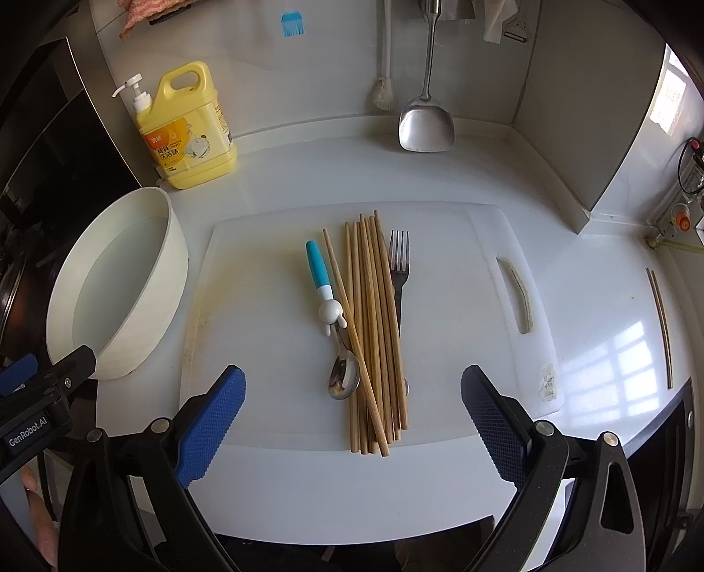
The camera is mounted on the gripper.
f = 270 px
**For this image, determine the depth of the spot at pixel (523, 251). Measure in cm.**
29.4

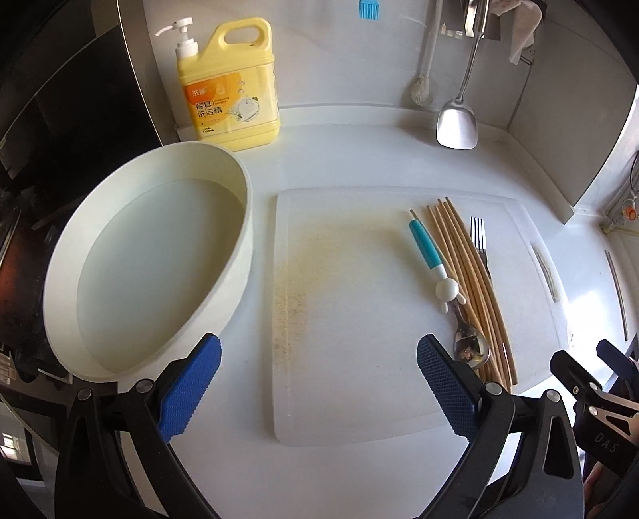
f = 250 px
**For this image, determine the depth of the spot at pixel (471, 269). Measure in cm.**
21.7

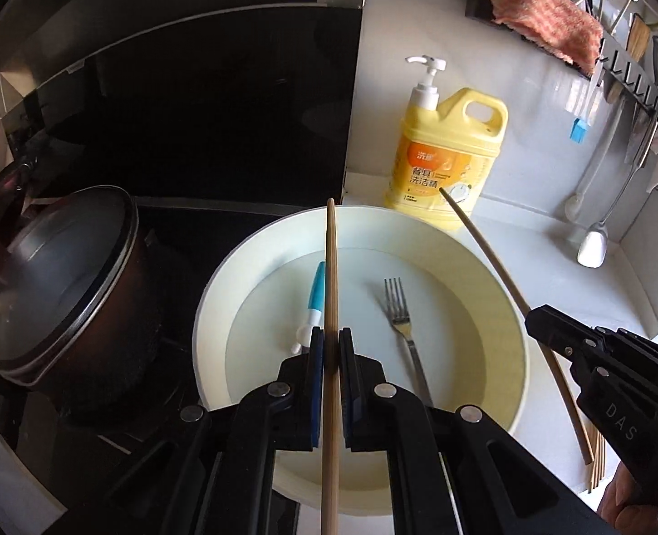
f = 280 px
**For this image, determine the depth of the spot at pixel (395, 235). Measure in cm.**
31.3

